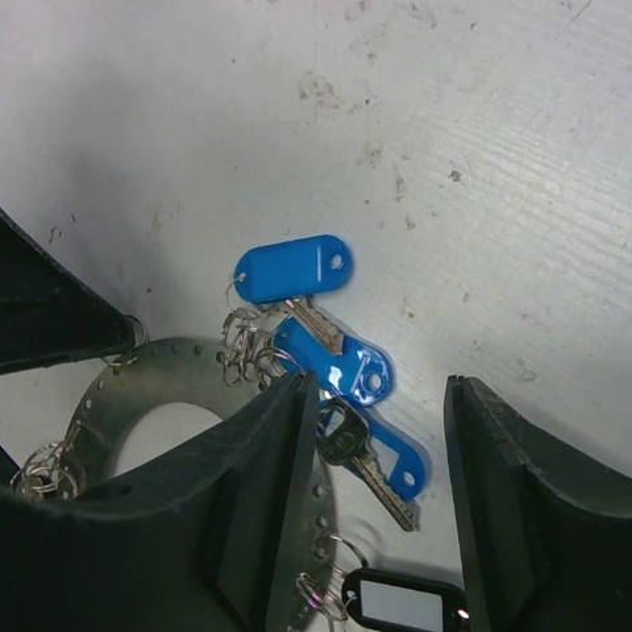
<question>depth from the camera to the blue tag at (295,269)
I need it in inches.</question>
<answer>8.4 inches</answer>
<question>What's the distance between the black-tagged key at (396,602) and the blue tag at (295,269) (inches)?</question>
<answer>4.8 inches</answer>
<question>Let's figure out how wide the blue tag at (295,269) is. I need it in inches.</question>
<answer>0.8 inches</answer>
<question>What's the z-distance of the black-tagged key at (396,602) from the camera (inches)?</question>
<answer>7.6 inches</answer>
